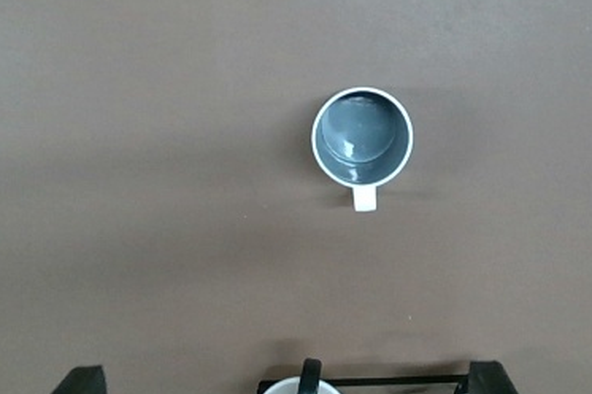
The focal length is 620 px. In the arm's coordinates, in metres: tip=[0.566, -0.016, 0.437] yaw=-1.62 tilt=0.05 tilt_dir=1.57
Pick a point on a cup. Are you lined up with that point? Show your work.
Cup: pixel (362, 132)
Going straight down, the gripper lands at: (334, 162)
Gap right in the image ≈ 0.027 m
Gap up in the image ≈ 0.025 m
Image right, in the arm's axes = (cos(yaw), sin(yaw)) = (cos(-1.62), sin(-1.62)) = (-0.049, -0.999)
Image up, in the arm's axes = (-sin(yaw), cos(yaw)) = (0.999, -0.049)
Move = gap right · image right + gap up · image up = 0.027 · (-0.049, -0.999) + 0.025 · (0.999, -0.049) = (0.024, -0.028) m
Goal = tip + move = (0.566, -0.016) + (0.024, -0.028) = (0.590, -0.044) m
Length of the move = √(0.024² + (-0.028)²) = 0.037 m
Lined up (within 0.02 m)? 0.037 ≥ 0.02, so no
